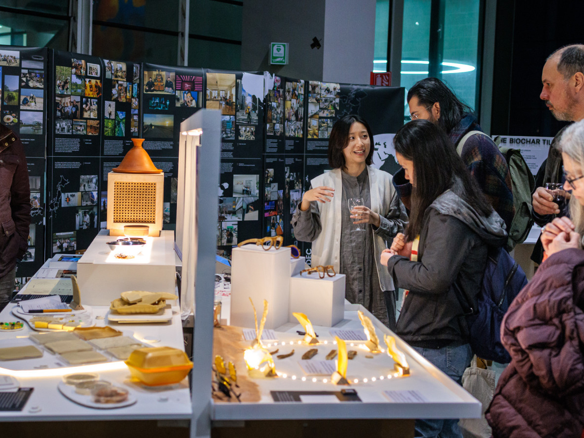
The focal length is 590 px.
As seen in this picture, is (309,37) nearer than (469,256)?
No

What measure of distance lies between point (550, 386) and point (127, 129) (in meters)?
4.07

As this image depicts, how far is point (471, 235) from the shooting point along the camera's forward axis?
2.21m

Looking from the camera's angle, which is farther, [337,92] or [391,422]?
[337,92]

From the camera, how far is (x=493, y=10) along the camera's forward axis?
8808 millimetres

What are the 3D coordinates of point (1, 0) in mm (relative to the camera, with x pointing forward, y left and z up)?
(7223, 3548, 2665)

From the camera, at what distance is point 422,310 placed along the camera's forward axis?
7.51 ft

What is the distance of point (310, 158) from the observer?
5.97 metres

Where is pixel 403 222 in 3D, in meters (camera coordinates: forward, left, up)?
(3.41, -0.64, -0.02)

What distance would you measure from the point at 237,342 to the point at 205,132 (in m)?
0.81

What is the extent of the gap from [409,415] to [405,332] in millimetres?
752

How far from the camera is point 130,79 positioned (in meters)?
4.81

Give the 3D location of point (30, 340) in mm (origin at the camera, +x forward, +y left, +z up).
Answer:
(2070, 914, -424)

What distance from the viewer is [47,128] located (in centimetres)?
435

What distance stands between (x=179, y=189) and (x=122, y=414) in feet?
6.59

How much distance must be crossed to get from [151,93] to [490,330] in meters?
3.57

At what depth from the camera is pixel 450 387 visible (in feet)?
5.64

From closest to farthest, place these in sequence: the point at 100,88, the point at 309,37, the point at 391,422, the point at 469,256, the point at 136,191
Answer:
1. the point at 391,422
2. the point at 469,256
3. the point at 136,191
4. the point at 100,88
5. the point at 309,37

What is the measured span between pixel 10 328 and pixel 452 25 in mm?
8411

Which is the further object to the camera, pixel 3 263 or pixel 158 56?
pixel 158 56

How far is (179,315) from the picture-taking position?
2.45 m

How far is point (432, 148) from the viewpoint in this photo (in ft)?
7.57

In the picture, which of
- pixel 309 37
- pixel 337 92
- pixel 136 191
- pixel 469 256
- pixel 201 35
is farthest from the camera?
pixel 201 35
